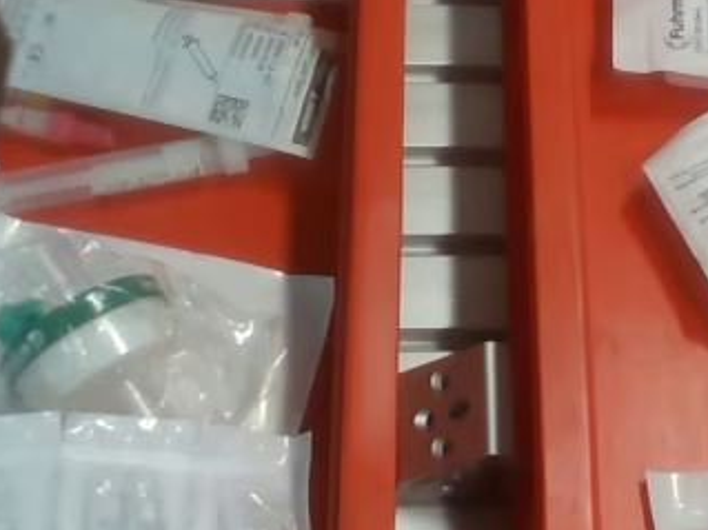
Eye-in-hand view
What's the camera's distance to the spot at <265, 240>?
513 mm

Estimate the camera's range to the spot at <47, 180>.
515 mm

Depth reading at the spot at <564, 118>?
451 mm

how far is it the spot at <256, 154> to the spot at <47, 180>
76 mm

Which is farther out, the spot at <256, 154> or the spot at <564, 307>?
The spot at <256, 154>

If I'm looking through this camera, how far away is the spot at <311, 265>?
508 mm

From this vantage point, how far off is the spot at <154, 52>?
523 mm

